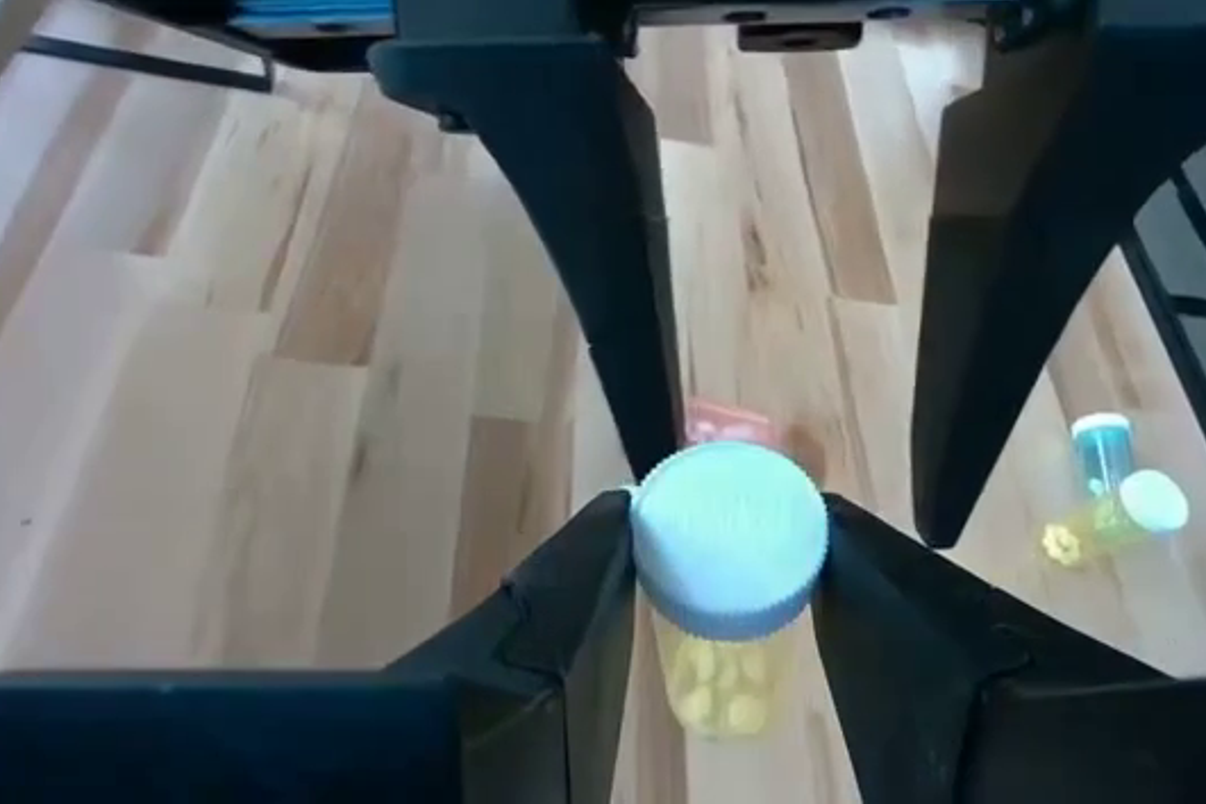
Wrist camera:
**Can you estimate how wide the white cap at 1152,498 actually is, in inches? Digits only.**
1.1

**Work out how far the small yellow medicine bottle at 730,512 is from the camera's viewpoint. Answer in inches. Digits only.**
3.6

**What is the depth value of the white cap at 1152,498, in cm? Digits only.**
30.1

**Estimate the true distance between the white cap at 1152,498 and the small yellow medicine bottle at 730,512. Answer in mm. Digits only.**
286

